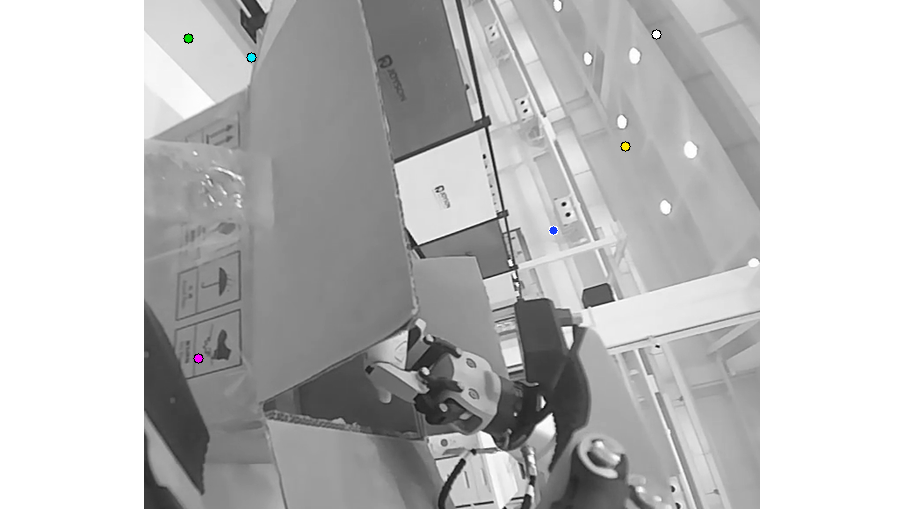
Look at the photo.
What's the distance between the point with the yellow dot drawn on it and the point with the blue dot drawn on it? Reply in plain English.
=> ~5.3ft
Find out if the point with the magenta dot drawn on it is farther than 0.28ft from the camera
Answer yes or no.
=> Yes.
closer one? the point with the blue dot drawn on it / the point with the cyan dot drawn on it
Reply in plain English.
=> The point with the cyan dot drawn on it is nearer the lens.
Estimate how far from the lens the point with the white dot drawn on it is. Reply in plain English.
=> I'd estimate 20.1ft.
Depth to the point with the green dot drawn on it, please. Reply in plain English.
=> The depth is 5.5ft.
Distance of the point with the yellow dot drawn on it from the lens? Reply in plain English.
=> Roughly 22.9ft.
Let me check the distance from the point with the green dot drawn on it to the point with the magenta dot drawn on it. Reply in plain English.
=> Somewhere around 6.5ft.
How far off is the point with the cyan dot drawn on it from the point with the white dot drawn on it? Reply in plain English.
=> About 18.3ft, straight-line.
